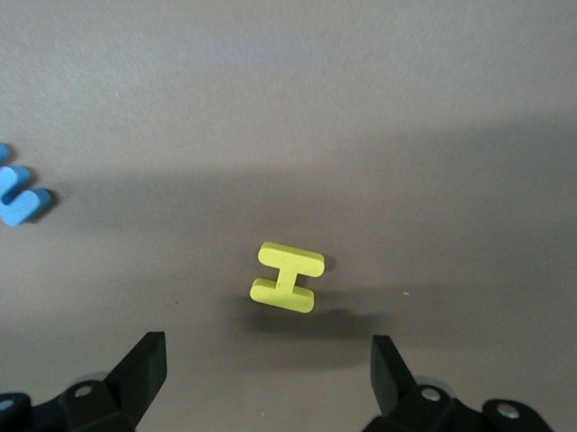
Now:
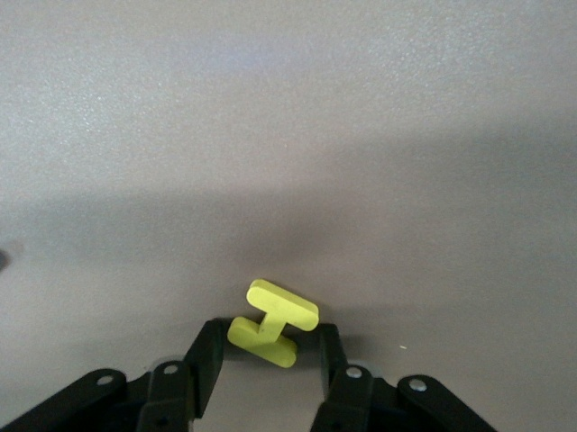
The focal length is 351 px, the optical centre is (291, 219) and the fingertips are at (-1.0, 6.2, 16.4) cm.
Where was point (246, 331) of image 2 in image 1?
[265, 289]
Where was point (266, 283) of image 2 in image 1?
[275, 245]
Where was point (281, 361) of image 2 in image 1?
[300, 308]
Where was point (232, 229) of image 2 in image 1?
[241, 201]
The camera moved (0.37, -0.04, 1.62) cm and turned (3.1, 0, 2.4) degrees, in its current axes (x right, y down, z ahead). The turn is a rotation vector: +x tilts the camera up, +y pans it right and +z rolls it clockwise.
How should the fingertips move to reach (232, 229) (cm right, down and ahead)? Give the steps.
Same point in image 1: (241, 201)
Lens distortion: small, but there's too little parallax to triangulate reliably
Depth by eye: about 14.5 cm
Right of the camera = (x - centre x) * depth / focal length = (232 - 291) * 14.5 / 351 = -2.4 cm
Down from the camera = (y - centre y) * depth / focal length = (229 - 219) * 14.5 / 351 = 0.4 cm
From the fingertips = (right, down, depth) - fingertips = (-2.4, 0.4, 14.5) - (-1.0, 6.2, 16.4) = (-1.4, -5.8, -1.9) cm
Between the fingers? no
